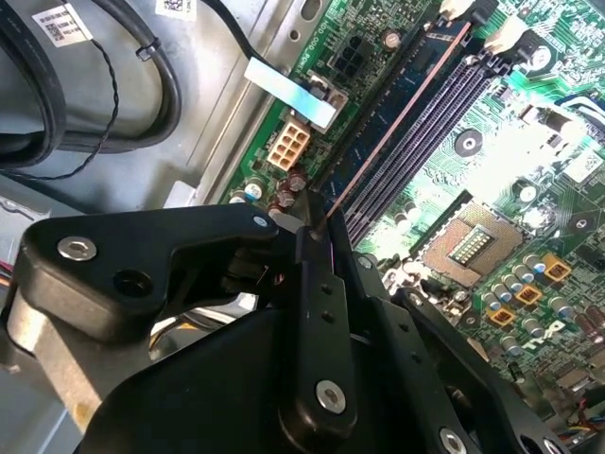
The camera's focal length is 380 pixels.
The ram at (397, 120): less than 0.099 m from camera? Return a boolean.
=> false
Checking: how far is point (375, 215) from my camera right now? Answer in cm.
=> 17.3 cm
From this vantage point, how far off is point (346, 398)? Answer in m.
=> 0.064 m
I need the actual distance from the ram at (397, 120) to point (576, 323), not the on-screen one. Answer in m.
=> 0.176 m
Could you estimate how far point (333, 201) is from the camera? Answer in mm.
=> 154 mm
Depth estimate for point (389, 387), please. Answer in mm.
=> 76 mm
